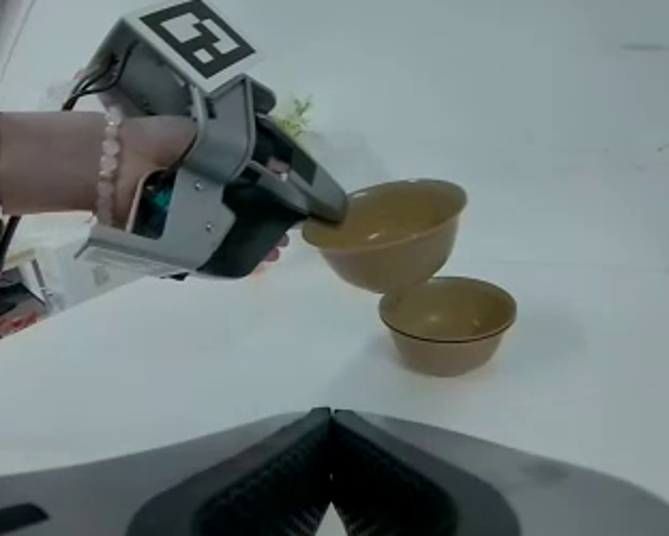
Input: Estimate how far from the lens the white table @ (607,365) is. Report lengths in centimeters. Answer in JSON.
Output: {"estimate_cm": 22.9}
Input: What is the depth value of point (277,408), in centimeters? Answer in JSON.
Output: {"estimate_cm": 25.2}
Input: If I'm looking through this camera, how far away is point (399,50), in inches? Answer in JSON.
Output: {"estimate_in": 17.1}
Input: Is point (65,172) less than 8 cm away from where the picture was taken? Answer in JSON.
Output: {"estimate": false}
